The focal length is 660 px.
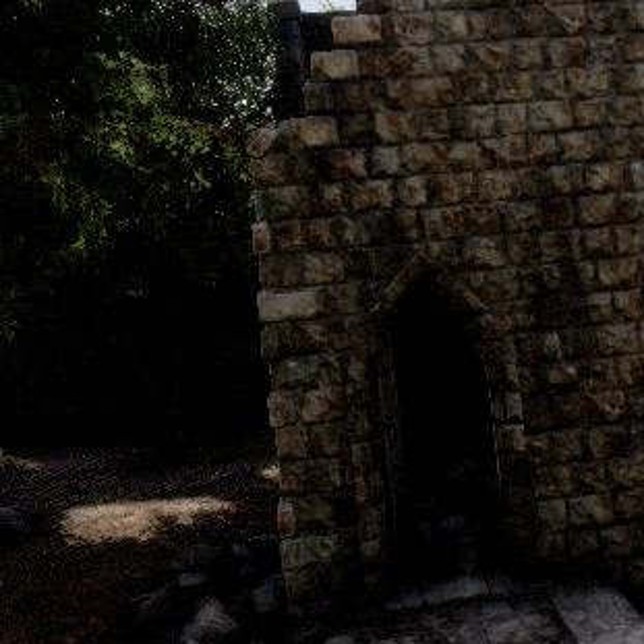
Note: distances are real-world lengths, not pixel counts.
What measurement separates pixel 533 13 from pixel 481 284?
11.7 ft

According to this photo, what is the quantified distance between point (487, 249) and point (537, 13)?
3.14 meters

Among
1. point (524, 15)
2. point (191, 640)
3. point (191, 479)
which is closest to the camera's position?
point (524, 15)

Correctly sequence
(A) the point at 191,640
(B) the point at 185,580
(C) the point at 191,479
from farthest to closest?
(C) the point at 191,479 > (B) the point at 185,580 > (A) the point at 191,640

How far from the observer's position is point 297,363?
27.2 feet

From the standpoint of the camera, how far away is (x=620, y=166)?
7850mm

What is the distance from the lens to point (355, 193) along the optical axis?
813 centimetres

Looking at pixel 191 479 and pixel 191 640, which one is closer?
pixel 191 640

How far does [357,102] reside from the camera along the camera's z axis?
806cm

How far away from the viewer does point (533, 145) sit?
793cm

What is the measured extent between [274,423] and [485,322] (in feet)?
9.28

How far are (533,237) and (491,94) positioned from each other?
1.90 metres

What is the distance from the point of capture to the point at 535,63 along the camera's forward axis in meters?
7.87

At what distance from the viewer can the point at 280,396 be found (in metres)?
8.31

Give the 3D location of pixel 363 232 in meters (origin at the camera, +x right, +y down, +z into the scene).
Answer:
(0.55, -1.13, 8.14)

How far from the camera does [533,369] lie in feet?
26.5

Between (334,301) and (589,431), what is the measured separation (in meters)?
3.57

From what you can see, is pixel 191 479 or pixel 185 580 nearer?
pixel 185 580

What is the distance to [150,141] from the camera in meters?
8.56

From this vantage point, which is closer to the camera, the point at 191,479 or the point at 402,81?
the point at 402,81

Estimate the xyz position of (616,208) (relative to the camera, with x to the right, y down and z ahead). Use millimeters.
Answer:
(3765, -1461, 7883)

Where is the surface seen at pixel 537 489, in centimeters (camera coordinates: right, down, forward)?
(270, 205, 815)

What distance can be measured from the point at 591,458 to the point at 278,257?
4616mm
